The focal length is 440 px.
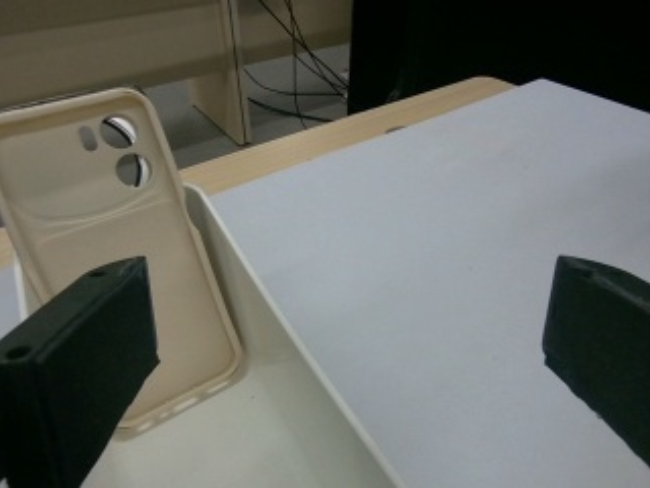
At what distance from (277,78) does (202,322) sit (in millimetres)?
2244

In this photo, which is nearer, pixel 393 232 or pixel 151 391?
pixel 151 391

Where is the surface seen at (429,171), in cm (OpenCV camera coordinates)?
(10.5, -7.3, 44.7)

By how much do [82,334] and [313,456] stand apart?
0.176 meters

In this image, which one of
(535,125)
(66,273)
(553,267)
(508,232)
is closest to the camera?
(66,273)

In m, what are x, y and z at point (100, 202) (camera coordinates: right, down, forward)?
(-0.115, -0.021, 0.223)

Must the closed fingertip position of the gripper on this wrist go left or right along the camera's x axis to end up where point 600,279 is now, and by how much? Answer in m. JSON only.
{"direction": "right", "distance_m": 0.043}

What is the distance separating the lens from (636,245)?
0.360 m

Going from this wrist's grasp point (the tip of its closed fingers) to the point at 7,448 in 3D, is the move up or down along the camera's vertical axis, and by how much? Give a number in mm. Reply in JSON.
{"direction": "down", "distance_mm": 20}

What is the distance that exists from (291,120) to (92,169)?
1855 mm

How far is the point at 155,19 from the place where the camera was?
1436mm

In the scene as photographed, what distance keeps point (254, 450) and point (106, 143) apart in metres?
0.176

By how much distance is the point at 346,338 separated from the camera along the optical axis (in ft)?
0.942

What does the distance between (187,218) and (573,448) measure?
24.0cm

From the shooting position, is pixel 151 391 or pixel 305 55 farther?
pixel 305 55

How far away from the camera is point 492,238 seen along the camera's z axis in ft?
1.200

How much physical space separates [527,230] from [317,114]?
70.13 inches

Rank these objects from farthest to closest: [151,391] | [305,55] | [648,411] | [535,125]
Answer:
1. [305,55]
2. [535,125]
3. [151,391]
4. [648,411]

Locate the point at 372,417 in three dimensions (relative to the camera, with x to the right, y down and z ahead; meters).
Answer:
(0.026, 0.097, 0.245)

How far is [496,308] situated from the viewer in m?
0.308

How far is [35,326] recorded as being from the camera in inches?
2.53

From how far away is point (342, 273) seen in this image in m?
0.333

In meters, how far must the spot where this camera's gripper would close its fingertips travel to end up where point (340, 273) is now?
0.220

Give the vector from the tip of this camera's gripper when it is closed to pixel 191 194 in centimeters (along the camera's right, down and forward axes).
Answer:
(-8.3, -3.6, 13.8)

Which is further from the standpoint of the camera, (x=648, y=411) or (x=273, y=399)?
(x=273, y=399)

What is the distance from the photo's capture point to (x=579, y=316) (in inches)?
3.36

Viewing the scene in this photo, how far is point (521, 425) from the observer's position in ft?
0.797
